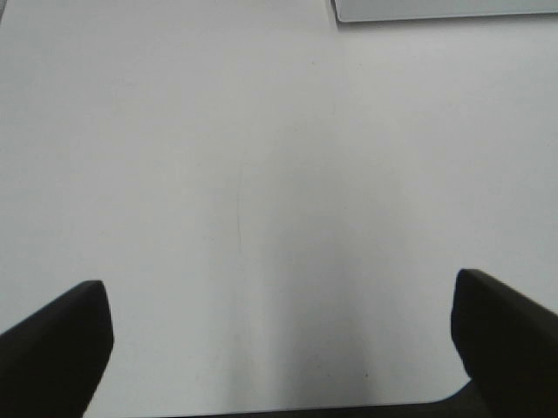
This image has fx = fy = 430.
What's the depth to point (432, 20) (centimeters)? Approximately 45.1 centimeters.
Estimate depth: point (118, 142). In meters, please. Approximately 0.396 meters.
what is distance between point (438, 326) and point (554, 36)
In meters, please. Approximately 0.325 meters.
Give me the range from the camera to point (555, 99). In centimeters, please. Approximately 40.8 centimeters.
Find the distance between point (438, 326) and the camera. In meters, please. Approximately 0.325 meters.
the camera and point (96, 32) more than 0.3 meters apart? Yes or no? Yes.
